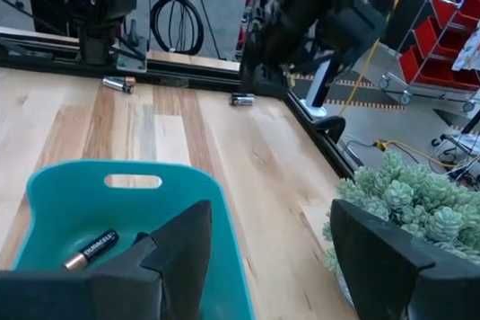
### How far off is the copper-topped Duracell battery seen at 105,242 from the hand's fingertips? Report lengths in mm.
I estimate 200 mm.

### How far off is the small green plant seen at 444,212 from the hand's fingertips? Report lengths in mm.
I estimate 156 mm.

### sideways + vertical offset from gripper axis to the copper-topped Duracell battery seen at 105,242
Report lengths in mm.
Shift 130 mm left and 98 mm down.

